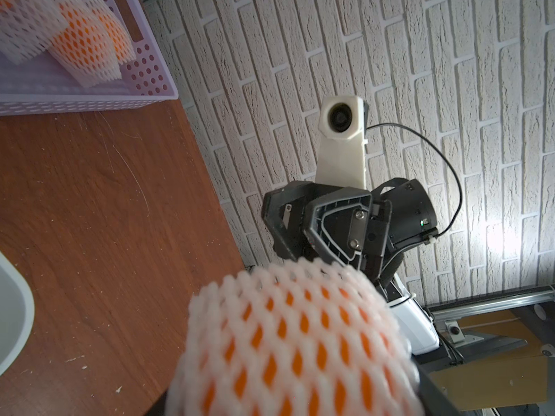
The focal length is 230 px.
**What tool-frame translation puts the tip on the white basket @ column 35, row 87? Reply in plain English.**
Travel 31.3 centimeters left, 9.0 centimeters up and 24.6 centimeters forward.

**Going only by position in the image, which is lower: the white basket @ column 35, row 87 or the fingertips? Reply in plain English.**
In the image, the fingertips appear lower than the white basket @ column 35, row 87.

